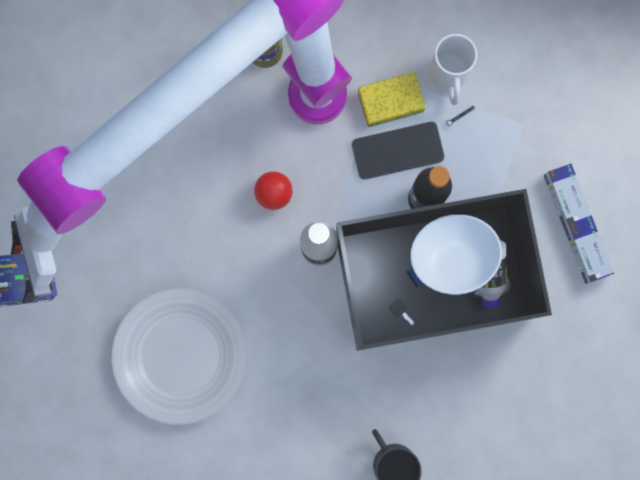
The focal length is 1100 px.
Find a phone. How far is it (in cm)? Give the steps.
Pixel: (398, 150)
Edges: (355, 160), (440, 140)
Apparent size = √((440 − 355)² + (160 − 140)²) = 87 px
Real size ≈ 15.1 cm
Distance = focal length × real size ÷ apparent size = 1100 × 15.1 ÷ 87 = 190.9 cm
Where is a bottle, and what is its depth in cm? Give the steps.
Pixel: (319, 243)
Edges: (300, 244), (337, 244)
Apparent size = 337 − 300 = 37 px
Real size ≈ 5.8 cm
Distance = focal length × real size ÷ apparent size = 1100 × 5.8 ÷ 37 = 172.4 cm
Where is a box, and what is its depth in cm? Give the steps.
Pixel: (578, 223)
Edges: (557, 168), (599, 278)
Apparent size = √((599 − 557)² + (278 − 168)²) = 118 px
Real size ≈ 19.7 cm
Distance = focal length × real size ÷ apparent size = 1100 × 19.7 ÷ 118 = 183.6 cm
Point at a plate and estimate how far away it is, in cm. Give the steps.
Pixel: (179, 356)
Edges: (179, 288), (179, 424)
Apparent size = 424 − 288 = 136 px
Real size ≈ 22.5 cm
Distance = focal length × real size ÷ apparent size = 1100 × 22.5 ÷ 136 = 182.0 cm
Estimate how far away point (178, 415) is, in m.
1.817
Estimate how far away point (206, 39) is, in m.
1.318
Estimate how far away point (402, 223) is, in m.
1.823
